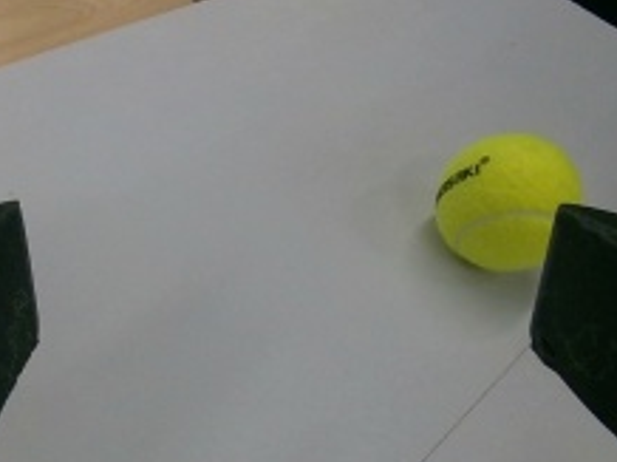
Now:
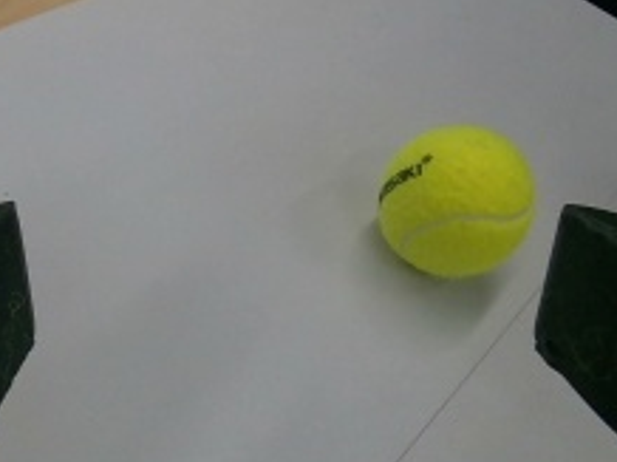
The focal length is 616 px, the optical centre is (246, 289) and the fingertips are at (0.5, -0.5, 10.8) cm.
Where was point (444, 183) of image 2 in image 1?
[501, 181]
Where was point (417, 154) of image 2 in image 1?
[475, 156]
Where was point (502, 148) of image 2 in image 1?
[553, 153]
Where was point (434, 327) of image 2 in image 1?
[480, 319]
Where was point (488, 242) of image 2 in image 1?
[539, 237]
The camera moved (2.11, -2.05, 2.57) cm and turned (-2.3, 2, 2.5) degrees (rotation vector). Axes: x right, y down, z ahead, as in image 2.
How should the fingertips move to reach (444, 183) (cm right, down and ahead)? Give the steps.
Same point in image 1: (501, 181)
Lens distortion: small
With the camera's turn undone = (501, 181) rotated by (2.3, -2, -2.5) degrees = (473, 146)
Parallax in y = 146 - 183 = -37 px
Pixels from centre = 146 - 289 = -143 px
Depth = (focal length * move down - pixels from centre * move ahead) / parallax = (616 * (-2.05) - (-143) * 2.57) / (-37) = (-1262.8 - (-367.51)) / (-37) = -895.29 / (-37) = 24.2 cm
Right of the camera = (x - centre x) * depth / focal length = (444 - 246) * 24.2 / 616 = 7.8 cm
Down from the camera = (y - centre y) * depth / focal length = (183 - 289) * 24.2 / 616 = -4.2 cm
From the fingertips = (right, down, depth) - fingertips = (7.8, -4.2, 24.2) - (0.5, -0.5, 10.8) = (7.3, -3.7, 13.4) cm
Between the fingers? no
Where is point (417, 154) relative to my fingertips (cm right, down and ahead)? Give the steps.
Same point in image 1: (475, 156)
Lens distortion: small
With the camera's turn undone = (475, 156) rotated by (2.3, -2, -2.5) degrees = (446, 122)
Parallax in y = 122 - 154 = -32 px
Pixels from centre = 122 - 289 = -167 px
Depth = (focal length * move down - pixels from centre * move ahead) / parallax = (616 * (-2.05) - (-167) * 2.57) / (-32) = (-1262.8 - (-429.19)) / (-32) = -833.61 / (-32) = 26.1 cm
Right of the camera = (x - centre x) * depth / focal length = (417 - 246) * 26.1 / 616 = 7.2 cm
Down from the camera = (y - centre y) * depth / focal length = (154 - 289) * 26.1 / 616 = -5.7 cm
From the fingertips = (right, down, depth) - fingertips = (7.2, -5.7, 26.1) - (0.5, -0.5, 10.8) = (6.7, -5.2, 15.3) cm
Between the fingers? no
